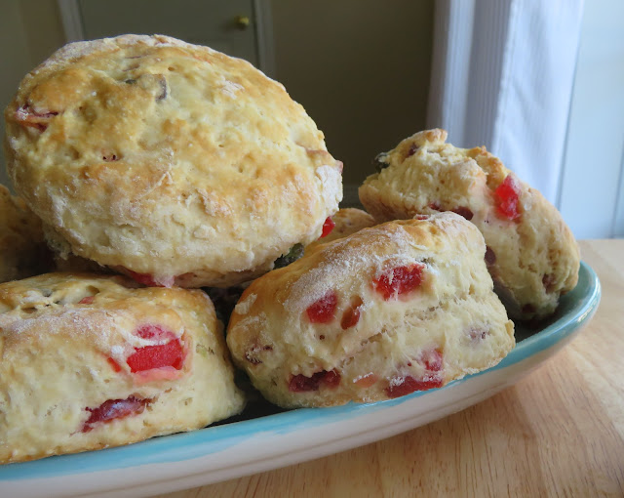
**Question:** How long is the scone at 373,316, as best you can tell? Tell me briefly.
**Answer:** 6.2 cm end to end.

**Question:** Estimate how far from the lens the scone at 373,316 is. Tell me briefly.
**Answer:** Looks like 16.6 cm.

**Question:** Checking: how far is the red candied cherry at 114,410 from my camera right now? Tell me briefly.
**Answer:** Estimated at 15.8 cm.

**Question:** Guess the length of the red candied cherry at 114,410. Tell me briefly.
**Answer:** Roughly 1.5 cm.

**Question:** I want to know how far the red candied cherry at 114,410 is from the scone at 373,316. Answer in a sentence.
**Answer:** They're about 6.0 cm apart.

